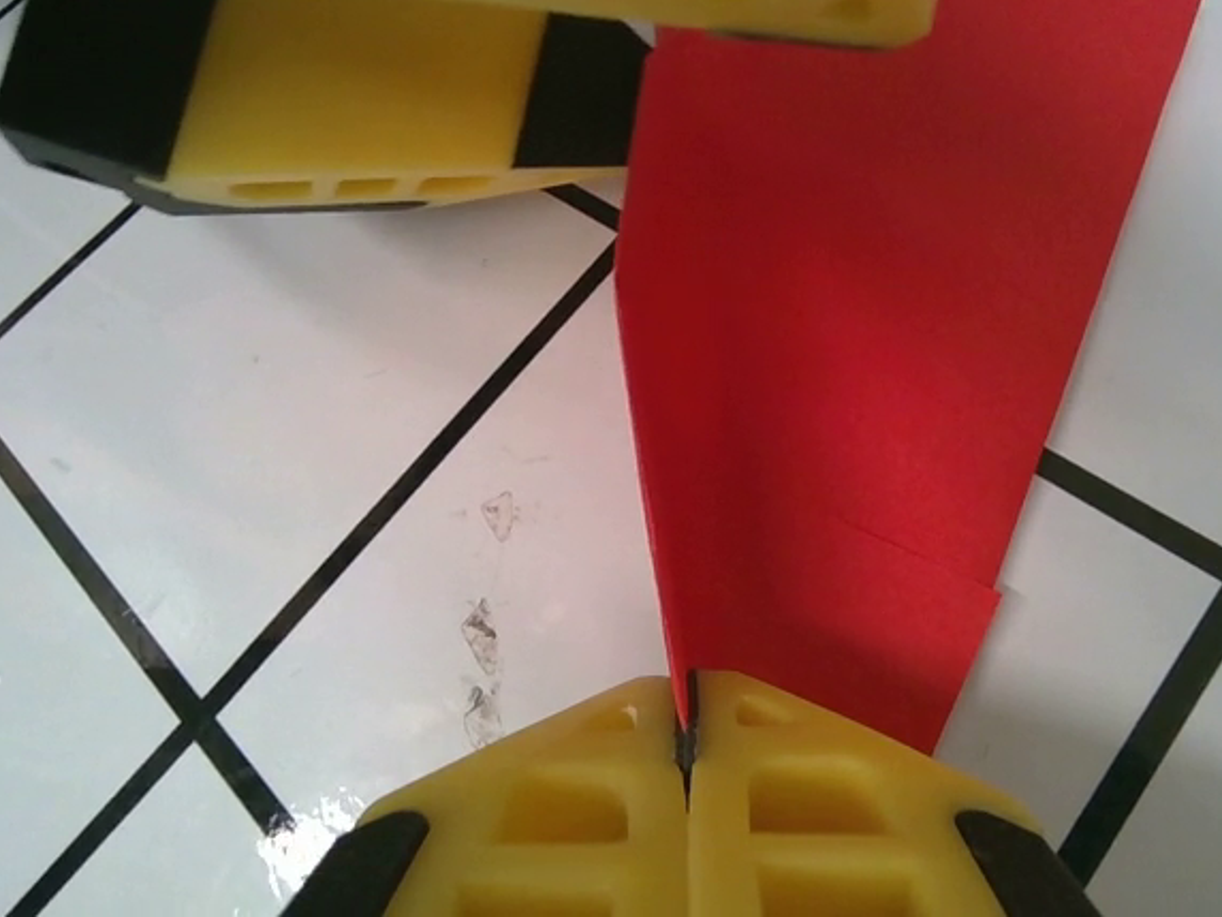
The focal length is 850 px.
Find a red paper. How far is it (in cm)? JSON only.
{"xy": [868, 238], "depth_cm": 12.7}
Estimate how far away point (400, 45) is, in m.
0.102
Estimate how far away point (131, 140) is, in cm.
8.9
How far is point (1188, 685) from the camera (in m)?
0.096
